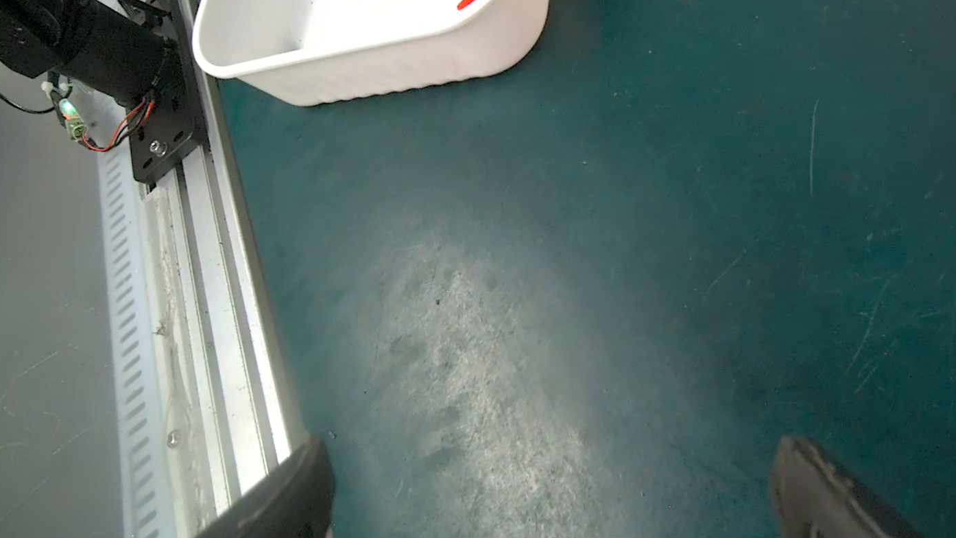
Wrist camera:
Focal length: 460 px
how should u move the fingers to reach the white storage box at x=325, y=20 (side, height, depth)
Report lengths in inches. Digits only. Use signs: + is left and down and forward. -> +7.2, -1.9, +13.5
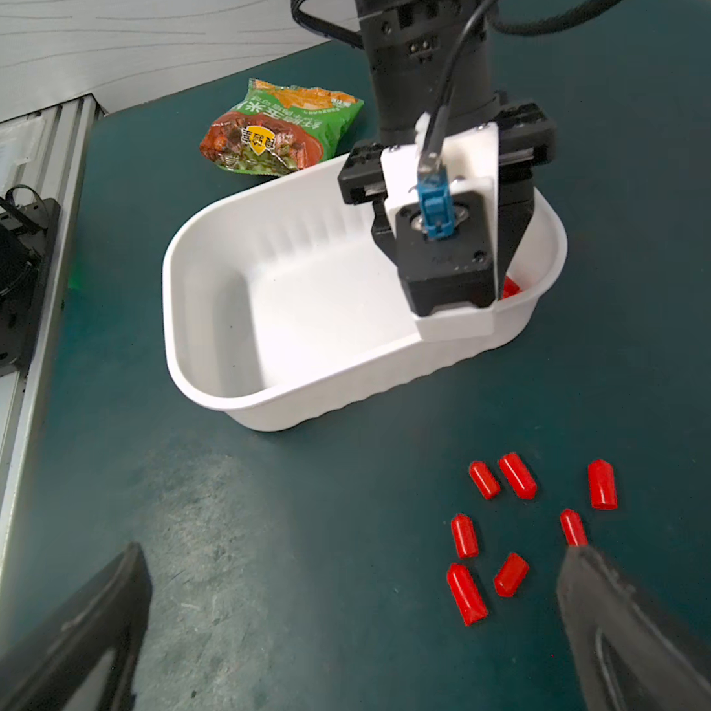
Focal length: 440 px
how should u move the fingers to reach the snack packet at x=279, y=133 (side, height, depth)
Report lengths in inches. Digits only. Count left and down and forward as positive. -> +2.6, -2.4, +14.8
